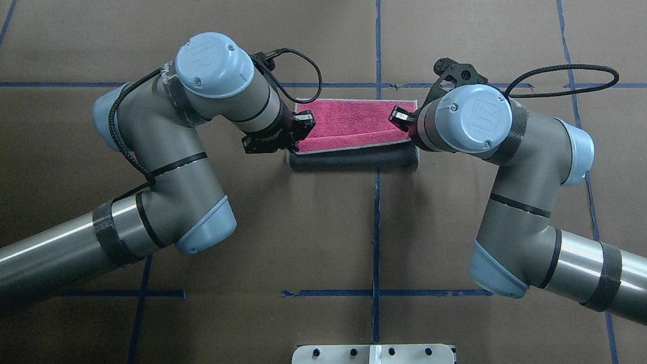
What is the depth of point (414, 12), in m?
0.966
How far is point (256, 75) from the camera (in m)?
0.551
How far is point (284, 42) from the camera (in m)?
0.935
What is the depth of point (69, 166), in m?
0.827
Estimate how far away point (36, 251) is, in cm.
47.8
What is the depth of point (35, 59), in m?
0.904
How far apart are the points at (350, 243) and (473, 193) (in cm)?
24.4
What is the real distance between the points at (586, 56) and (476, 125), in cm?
57.7
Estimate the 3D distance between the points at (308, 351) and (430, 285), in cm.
22.7
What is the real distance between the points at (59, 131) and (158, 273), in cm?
35.8
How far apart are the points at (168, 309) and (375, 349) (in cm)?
35.6
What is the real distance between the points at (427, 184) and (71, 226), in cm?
54.4
